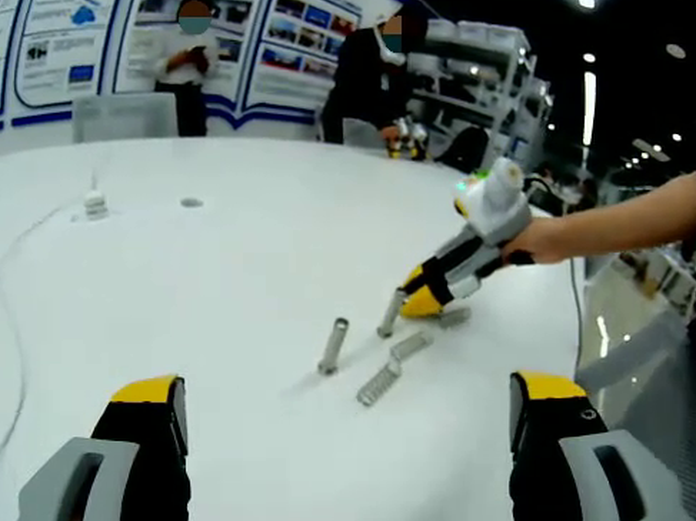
[request] Which one is less deep in the scene, the table at (193, 170) or the surface at (132, 217)?
[reply] the surface at (132, 217)
[request] Which one is less deep in the scene, the pins at (332, 344) or the surface at (89, 186)?
[reply] the pins at (332, 344)
[request] Which one is less deep in the scene, the surface at (532, 353) or the surface at (245, 477)?
[reply] the surface at (245, 477)
